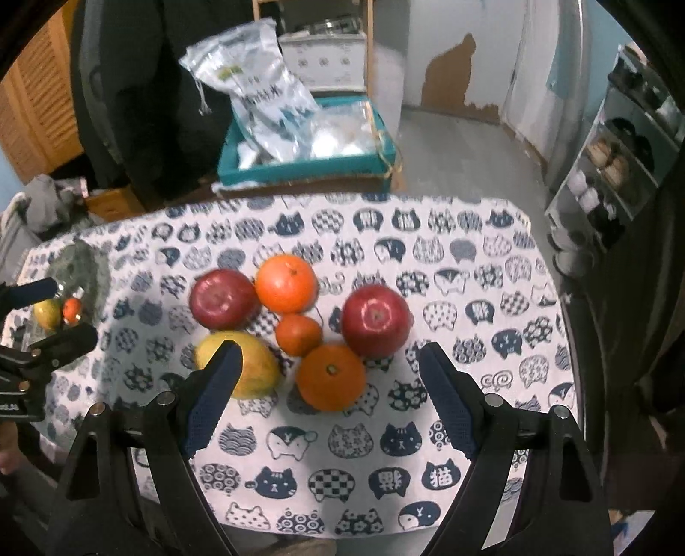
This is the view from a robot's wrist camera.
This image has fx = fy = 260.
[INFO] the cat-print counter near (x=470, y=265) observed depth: 30.8 cm.
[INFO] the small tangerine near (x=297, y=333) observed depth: 24.6 cm.
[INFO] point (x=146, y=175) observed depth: 51.3 cm.
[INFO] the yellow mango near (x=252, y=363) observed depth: 21.1 cm.
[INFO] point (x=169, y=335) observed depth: 27.1 cm.
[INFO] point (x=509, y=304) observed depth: 26.8 cm.
